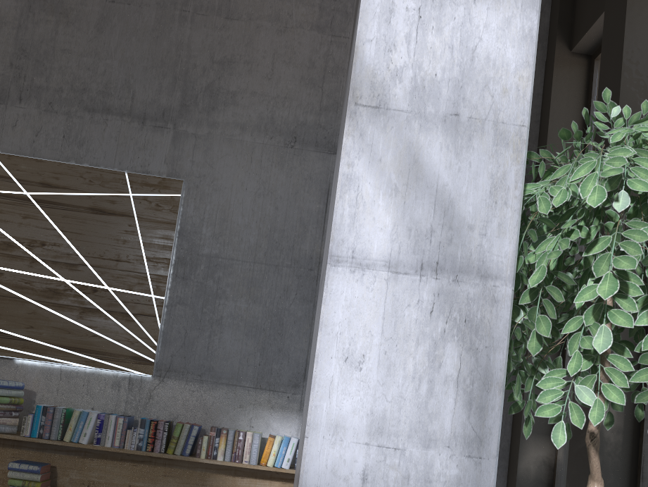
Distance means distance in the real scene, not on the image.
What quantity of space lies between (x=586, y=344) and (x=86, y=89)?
4.65m

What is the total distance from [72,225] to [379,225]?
3.95 metres

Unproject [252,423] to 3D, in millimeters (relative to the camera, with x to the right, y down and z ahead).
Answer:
(-537, 1333, 4474)

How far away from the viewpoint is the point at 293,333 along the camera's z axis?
4.66 metres

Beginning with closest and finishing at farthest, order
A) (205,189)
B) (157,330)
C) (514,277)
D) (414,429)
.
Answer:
(414,429) < (514,277) < (157,330) < (205,189)

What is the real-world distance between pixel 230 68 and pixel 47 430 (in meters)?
3.05

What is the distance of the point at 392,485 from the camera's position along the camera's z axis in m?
1.21

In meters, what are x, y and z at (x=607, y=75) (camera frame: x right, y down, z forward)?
(1.80, -1.05, 4.09)

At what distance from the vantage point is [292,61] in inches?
204

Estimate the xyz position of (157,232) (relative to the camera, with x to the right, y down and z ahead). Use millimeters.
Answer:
(-1268, -80, 4755)

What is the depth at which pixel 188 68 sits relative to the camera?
5.11 meters

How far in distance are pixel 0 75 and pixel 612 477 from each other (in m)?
5.16

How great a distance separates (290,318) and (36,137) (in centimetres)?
240

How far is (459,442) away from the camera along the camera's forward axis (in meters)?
1.24

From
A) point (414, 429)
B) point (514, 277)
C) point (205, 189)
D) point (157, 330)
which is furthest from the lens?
point (205, 189)

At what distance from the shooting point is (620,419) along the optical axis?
11.1 feet

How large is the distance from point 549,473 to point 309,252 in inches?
95.8

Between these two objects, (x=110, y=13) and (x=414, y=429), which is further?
(x=110, y=13)

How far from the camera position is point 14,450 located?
4.33 m

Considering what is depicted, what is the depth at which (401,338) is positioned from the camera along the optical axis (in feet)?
4.22

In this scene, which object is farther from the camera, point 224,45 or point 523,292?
point 224,45

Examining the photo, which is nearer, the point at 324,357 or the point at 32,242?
the point at 324,357

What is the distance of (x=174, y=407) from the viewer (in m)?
4.47
